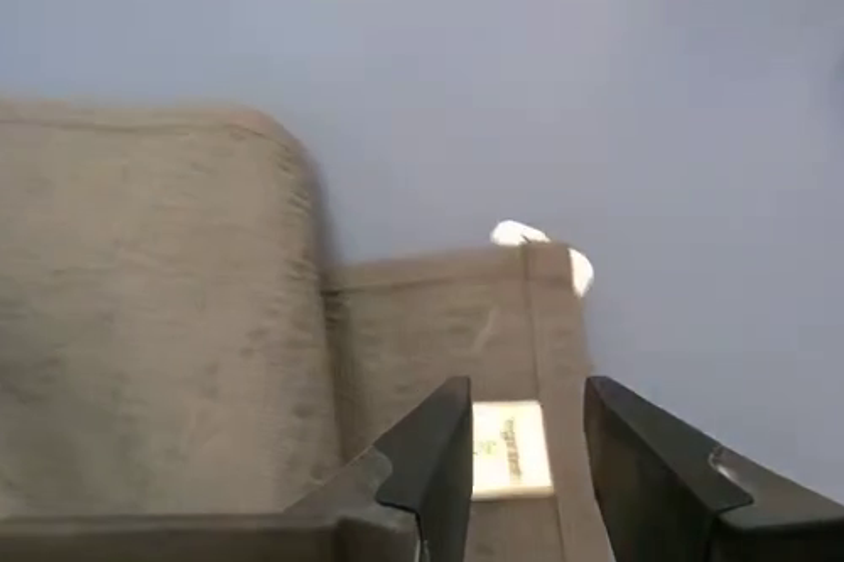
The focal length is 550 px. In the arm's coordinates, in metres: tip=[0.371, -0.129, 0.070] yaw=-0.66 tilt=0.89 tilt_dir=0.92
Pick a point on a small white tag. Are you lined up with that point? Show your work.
Small white tag: at (510, 451)
Where the gripper would land if lowered straight down: (516, 473)
Error right in the picture ≈ -0.001 m
Error up in the picture ≈ 0.007 m
Picture right, in the arm's axes = (cos(yaw), sin(yaw)) = (cos(-0.66), sin(-0.66)) = (0.790, -0.613)
Picture up, in the arm's axes = (-sin(yaw), cos(yaw)) = (0.613, 0.790)
Move = error right × picture right + error up × picture up = -0.001 × (0.790, -0.613) + 0.007 × (0.613, 0.790) = (0.004, 0.006) m
New position = tip + move = (0.371, -0.129) + (0.004, 0.006) = (0.375, -0.123) m
Length of the move = √(0.004² + 0.006²) = 0.007 m
Lined up (within 0.02 m)? 0.007 < 0.02, so yes
